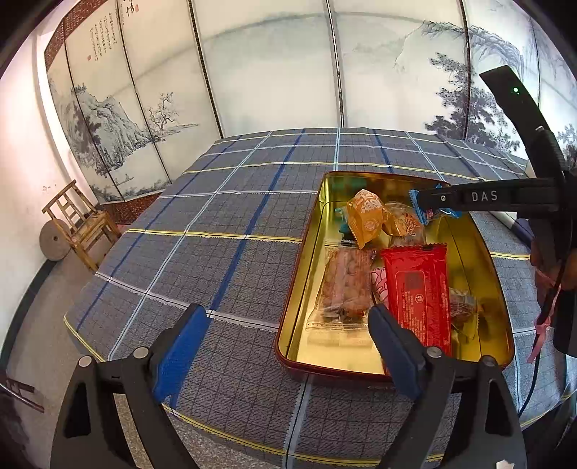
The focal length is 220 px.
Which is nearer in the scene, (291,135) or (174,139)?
(291,135)

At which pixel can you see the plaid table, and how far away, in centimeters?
[216,252], 26.7 centimeters

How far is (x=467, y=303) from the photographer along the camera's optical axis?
0.14 m

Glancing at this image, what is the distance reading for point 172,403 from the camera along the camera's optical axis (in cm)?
13.8

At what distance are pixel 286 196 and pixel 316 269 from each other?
0.506 ft

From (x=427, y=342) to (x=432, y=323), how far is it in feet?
0.05

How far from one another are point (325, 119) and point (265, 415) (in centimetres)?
84.4

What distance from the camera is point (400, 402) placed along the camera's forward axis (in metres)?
0.12

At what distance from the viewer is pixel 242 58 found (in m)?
0.59

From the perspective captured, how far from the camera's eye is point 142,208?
1.33m

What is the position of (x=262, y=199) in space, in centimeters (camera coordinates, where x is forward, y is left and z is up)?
(34.1, 3.9, 7.2)

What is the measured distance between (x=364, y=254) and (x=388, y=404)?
0.14m

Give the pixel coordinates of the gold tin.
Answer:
(497,290)

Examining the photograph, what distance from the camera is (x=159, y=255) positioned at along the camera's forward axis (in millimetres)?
281

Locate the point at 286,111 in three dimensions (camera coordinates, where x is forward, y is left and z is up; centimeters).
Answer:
(72.2, 0.4, 49.8)

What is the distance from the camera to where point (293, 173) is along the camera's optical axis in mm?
390

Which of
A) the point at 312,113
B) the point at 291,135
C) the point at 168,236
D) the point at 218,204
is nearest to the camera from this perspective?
the point at 168,236

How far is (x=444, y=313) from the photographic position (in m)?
0.13

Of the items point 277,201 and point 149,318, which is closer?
point 149,318
